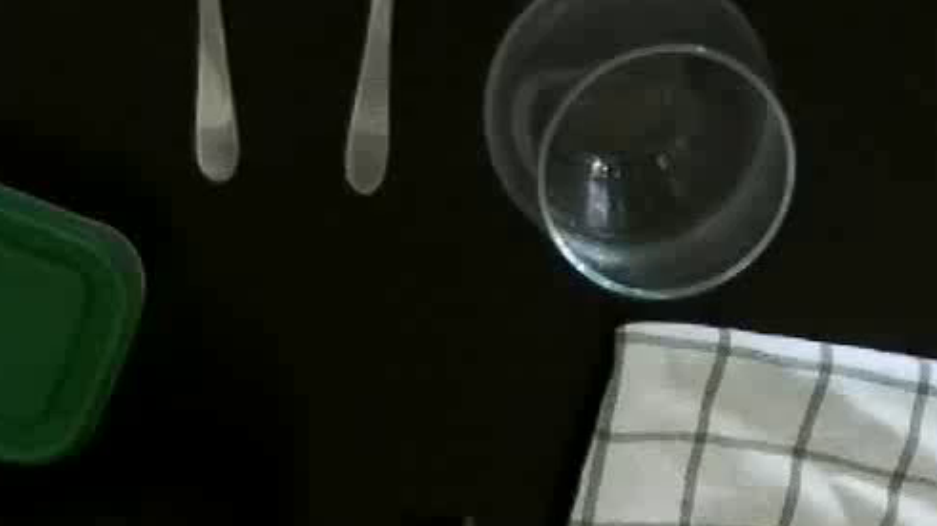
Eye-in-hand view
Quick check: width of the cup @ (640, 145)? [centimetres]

10.6 cm

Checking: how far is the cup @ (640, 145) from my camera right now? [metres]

0.461 m

